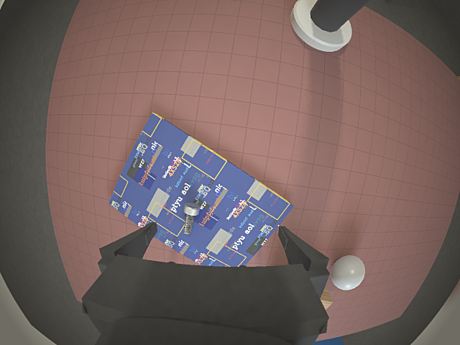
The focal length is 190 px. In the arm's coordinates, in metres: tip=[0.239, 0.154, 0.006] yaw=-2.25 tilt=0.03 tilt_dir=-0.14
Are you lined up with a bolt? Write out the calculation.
Bolt: pixel (190, 212)
Spot straight below the gripper: (221, 200)
Gap right in the picture: about -0.035 m
Gap up in the picture: about -0.009 m
Picture right, in the arm's axes = (cos(yaw), sin(yaw)) = (cos(-2.25), sin(-2.25)) = (-0.628, -0.778)
Picture up, in the arm's axes = (-sin(yaw), cos(yaw)) = (0.778, -0.628)
Move = gap right * picture right + gap up * picture up = -0.035 * (-0.628, -0.778) + (-0.009) * (0.778, -0.628) = (0.015, 0.033) m
New position = tip + move = (0.239, 0.154) + (0.015, 0.033) = (0.254, 0.187) m
Length of the move = sqrt(0.015^2 + 0.033^2) = 0.036 m
Lined up (within 0.02 m)? 0.036 >= 0.02, so no
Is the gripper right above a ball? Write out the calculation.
Ball: pixel (348, 272)
Spot straight below the gripper: (221, 200)
Gap right in the picture: about 0.182 m
Gap up in the picture: about -0.100 m
Picture right, in the arm's axes = (cos(yaw), sin(yaw)) = (cos(-2.25), sin(-2.25)) = (-0.628, -0.778)
Picture up, in the arm's axes = (-sin(yaw), cos(yaw)) = (0.778, -0.628)
Move = gap right * picture right + gap up * picture up = 0.182 * (-0.628, -0.778) + (-0.100) * (0.778, -0.628) = (-0.192, -0.079) m
New position = tip + move = (0.239, 0.154) + (-0.192, -0.079) = (0.047, 0.075) m
Length of the move = sqrt((-0.192)^2 + (-0.079)^2) = 0.208 m
Lined up (within 0.02 m)? 0.208 >= 0.02, so no
